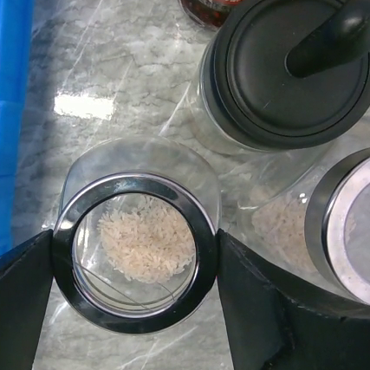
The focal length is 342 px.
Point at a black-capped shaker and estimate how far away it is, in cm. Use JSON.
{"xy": [291, 65], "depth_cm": 11.8}
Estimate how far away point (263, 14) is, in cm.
12.1
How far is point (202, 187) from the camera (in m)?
0.23
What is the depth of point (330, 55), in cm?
9.5
